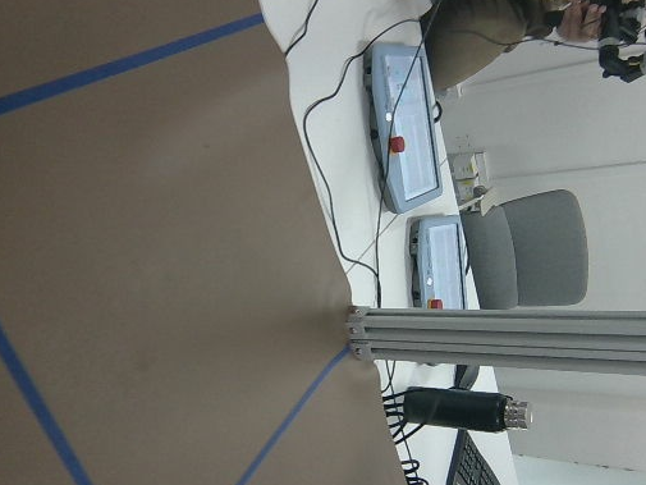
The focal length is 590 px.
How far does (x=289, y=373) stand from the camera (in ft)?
2.10

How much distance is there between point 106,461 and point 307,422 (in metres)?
0.27

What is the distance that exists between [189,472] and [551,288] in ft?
6.47

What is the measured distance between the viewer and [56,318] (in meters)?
0.41

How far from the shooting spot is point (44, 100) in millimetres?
414

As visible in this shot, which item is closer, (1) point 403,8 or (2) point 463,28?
(1) point 403,8

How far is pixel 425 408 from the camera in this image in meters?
1.11

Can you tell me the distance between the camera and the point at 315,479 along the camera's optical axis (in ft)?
2.22

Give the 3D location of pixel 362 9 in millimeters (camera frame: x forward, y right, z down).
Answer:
(1037, 68, -398)

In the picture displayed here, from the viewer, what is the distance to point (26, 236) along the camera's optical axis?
398 mm

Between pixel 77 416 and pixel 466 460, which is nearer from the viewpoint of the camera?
pixel 77 416

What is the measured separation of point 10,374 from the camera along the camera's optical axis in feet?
1.26

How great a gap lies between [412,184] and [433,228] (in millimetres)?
126

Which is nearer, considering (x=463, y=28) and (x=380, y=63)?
(x=380, y=63)

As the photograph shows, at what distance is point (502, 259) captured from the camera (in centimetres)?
219.5

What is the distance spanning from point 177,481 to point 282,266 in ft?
0.78

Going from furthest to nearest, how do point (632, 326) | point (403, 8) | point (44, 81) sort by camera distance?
1. point (403, 8)
2. point (632, 326)
3. point (44, 81)

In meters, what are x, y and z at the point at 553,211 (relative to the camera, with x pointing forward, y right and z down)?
(2.128, 0.822, -0.109)

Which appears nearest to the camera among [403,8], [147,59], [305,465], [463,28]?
[147,59]

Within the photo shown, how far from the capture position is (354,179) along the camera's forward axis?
1.00m

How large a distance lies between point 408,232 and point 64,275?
2.696ft

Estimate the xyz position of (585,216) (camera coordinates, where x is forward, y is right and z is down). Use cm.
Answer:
(257.5, 113.3, -11.0)

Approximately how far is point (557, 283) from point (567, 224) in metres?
0.23
